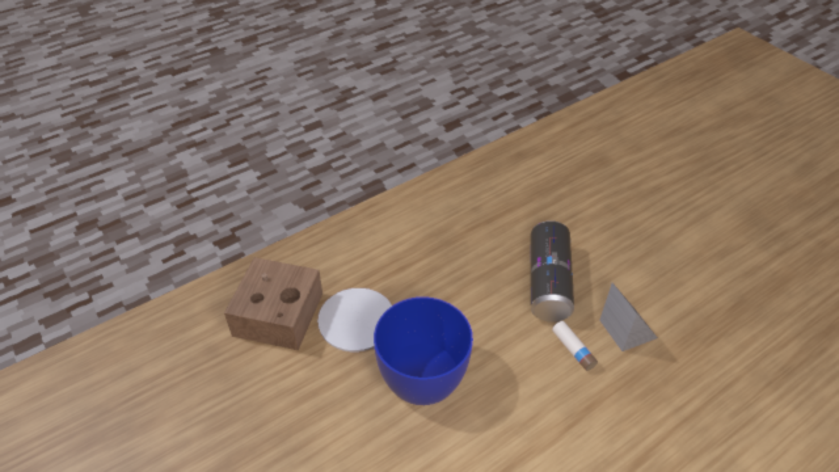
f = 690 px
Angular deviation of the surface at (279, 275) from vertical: 90°
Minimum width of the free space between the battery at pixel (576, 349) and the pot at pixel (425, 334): 120 millimeters
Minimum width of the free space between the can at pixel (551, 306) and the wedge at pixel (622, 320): 36 millimeters
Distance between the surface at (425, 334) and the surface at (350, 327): 95 millimeters
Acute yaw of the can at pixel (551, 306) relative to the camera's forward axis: 6°
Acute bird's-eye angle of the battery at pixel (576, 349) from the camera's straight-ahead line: 29°
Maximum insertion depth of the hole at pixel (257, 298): 11 millimeters
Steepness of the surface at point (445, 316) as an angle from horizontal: 86°
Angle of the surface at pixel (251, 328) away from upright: 0°
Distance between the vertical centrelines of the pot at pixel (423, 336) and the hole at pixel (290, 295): 178 millimeters
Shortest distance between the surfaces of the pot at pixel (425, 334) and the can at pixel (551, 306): 103 millimeters
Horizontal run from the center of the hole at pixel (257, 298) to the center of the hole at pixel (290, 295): 39 millimeters
